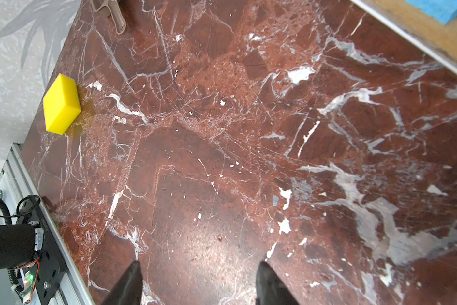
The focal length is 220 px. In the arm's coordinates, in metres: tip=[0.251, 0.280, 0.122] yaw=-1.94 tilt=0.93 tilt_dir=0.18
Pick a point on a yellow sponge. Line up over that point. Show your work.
Yellow sponge: at (61, 104)
Spot straight below the gripper: (272, 243)
Error right in the picture ~ -0.342 m
Error up in the picture ~ 0.203 m
Picture right, in the arm's axes = (cos(yaw), sin(yaw)) = (cos(-1.94), sin(-1.94)) = (-0.361, -0.933)
Picture up, in the arm's axes = (-sin(yaw), cos(yaw)) = (0.933, -0.361)
Move = error right * picture right + error up * picture up = -0.342 * (-0.361, -0.933) + 0.203 * (0.933, -0.361) = (0.313, 0.246) m
Goal = tip + move = (0.251, 0.280) + (0.313, 0.246) = (0.564, 0.526) m
Length of the move = sqrt(0.313**2 + 0.246**2) = 0.398 m
Lined up before moving (within 0.02 m)? 0.398 >= 0.02, so no
